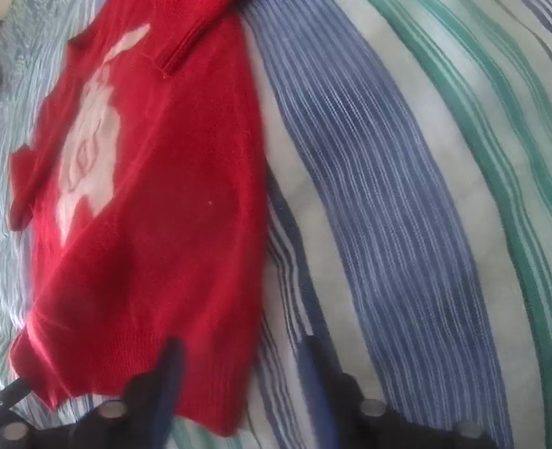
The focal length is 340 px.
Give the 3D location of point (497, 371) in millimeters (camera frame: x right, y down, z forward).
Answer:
(75, 46, 86)

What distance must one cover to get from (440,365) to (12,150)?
31.16 inches

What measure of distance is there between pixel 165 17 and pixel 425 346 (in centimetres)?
26.8

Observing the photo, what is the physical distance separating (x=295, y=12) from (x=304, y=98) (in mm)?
58

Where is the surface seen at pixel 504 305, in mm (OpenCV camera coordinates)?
(75, 24, 88)

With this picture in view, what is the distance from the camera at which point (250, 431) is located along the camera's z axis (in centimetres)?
14.4

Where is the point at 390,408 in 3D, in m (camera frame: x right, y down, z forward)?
(0.031, 0.047, 0.074)

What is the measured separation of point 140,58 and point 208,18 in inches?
3.21

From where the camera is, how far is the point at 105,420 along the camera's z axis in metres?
0.063

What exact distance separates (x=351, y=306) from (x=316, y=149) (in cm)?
6.5

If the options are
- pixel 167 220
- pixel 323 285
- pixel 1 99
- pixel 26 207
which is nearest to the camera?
pixel 323 285

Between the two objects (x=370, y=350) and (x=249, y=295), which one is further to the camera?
(x=249, y=295)

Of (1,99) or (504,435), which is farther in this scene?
(1,99)

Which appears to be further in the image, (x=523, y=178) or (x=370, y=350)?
(x=370, y=350)

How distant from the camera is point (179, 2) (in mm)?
200

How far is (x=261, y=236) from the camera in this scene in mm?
146

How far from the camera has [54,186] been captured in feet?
0.972

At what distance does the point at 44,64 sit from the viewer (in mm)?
524

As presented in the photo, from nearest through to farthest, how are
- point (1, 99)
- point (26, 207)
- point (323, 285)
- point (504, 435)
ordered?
point (504, 435) < point (323, 285) < point (26, 207) < point (1, 99)

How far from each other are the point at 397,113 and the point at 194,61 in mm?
130

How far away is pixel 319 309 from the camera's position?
13.1cm

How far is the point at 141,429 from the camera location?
65 millimetres

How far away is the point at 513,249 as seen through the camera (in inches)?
3.53
